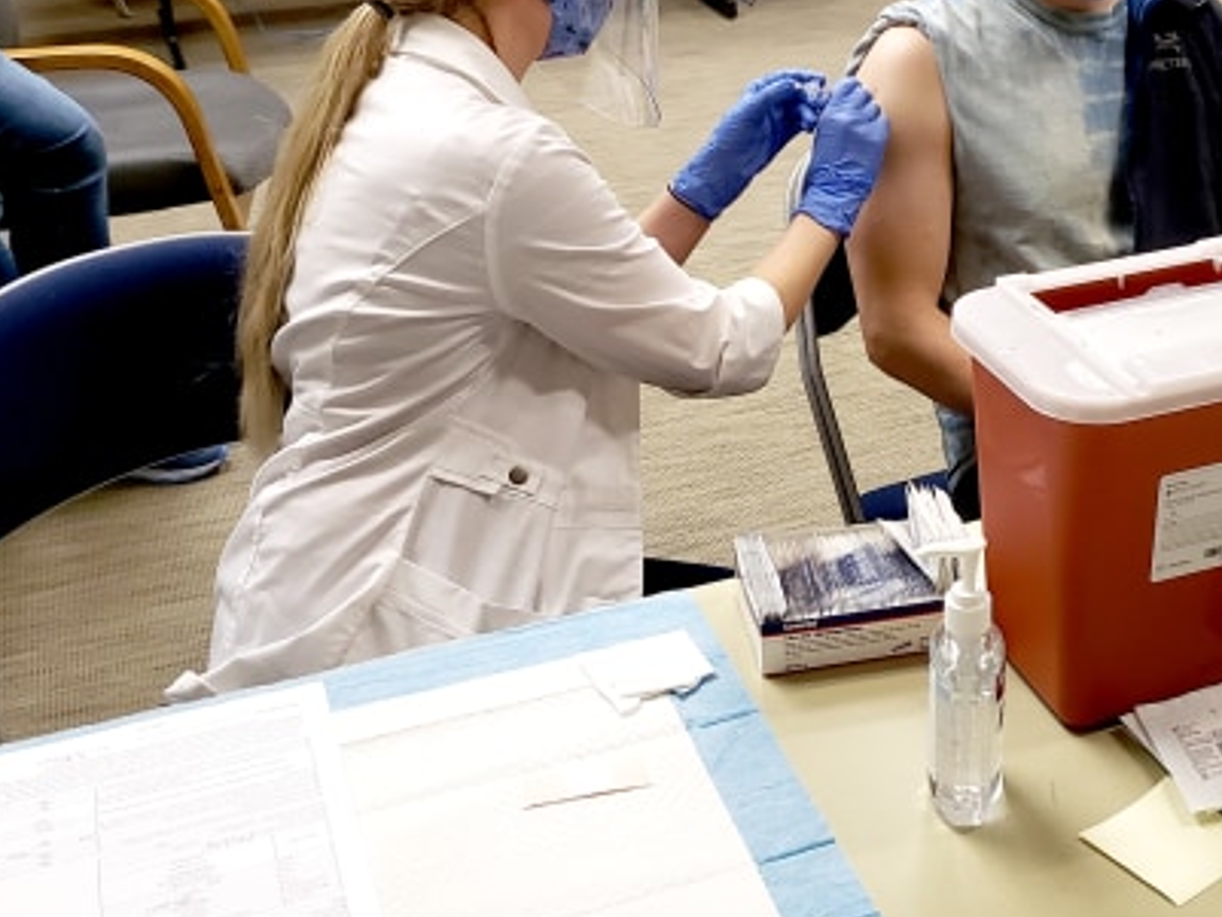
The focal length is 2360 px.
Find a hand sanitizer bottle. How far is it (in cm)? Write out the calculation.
Pixel: (964, 690)
Endpoints: (964, 827), (973, 531)
Span in pixels = √((973 - 964)² + (827 - 531)²) = 296 px
Actual span ≈ 16.1 cm
Depth = focal length × actual span / span in pixels = 2360 × 16.1 / 296 = 128.4 cm
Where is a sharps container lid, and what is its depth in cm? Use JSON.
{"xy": [1180, 330], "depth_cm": 133.3}
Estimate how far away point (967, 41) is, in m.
1.919
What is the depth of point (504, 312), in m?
1.696
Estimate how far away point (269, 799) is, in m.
1.302
